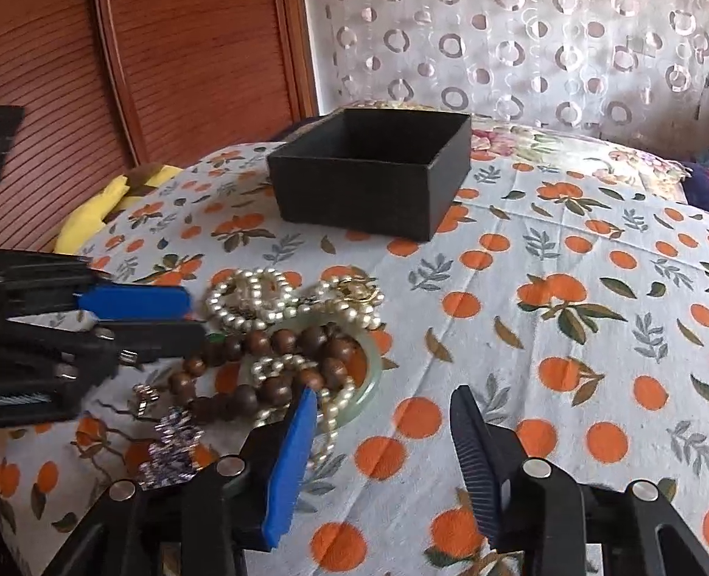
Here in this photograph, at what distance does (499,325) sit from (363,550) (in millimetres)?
129

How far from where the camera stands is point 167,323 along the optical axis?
14.4cm

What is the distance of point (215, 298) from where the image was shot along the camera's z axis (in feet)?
0.750

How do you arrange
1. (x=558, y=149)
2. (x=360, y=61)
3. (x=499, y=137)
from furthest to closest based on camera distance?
(x=360, y=61), (x=499, y=137), (x=558, y=149)

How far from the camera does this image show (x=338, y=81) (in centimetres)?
212.4

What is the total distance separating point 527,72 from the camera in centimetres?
160.1

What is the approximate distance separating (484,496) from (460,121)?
29.7 centimetres

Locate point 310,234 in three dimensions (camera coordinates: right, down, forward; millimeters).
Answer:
(-33, -40, 277)

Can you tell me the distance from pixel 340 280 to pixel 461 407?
0.132 metres

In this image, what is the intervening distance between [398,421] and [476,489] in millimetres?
77

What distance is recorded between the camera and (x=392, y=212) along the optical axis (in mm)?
244

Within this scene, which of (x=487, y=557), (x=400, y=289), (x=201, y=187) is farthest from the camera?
(x=201, y=187)

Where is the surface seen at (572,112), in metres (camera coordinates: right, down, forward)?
(1.154, -0.971, 1.613)

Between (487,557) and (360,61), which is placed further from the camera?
(360,61)

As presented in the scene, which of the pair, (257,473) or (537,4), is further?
(537,4)

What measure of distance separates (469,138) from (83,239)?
0.557 m

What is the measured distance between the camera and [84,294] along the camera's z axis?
5.78 inches

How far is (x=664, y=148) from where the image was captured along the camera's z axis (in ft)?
4.611

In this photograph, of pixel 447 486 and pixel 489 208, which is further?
pixel 489 208

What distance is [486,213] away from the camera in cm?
27.0

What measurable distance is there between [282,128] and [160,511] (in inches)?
56.31

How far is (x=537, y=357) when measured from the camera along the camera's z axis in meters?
0.167

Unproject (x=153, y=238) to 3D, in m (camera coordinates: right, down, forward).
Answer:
(-0.193, -0.048, 0.320)
